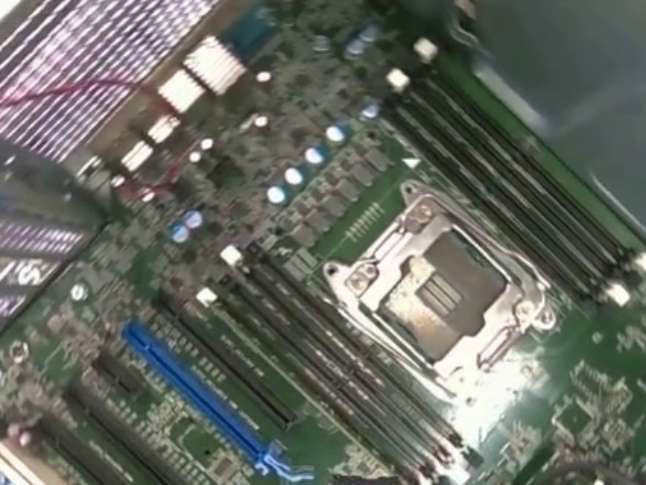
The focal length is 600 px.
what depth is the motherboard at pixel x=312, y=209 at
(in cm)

29.9 cm.

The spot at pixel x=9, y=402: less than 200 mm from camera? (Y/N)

N.

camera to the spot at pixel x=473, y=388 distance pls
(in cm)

29.2 cm.

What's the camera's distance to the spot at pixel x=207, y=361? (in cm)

29.3 cm.

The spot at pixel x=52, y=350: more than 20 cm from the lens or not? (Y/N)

Y.

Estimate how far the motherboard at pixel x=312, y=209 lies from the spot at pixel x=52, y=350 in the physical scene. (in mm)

146 mm.

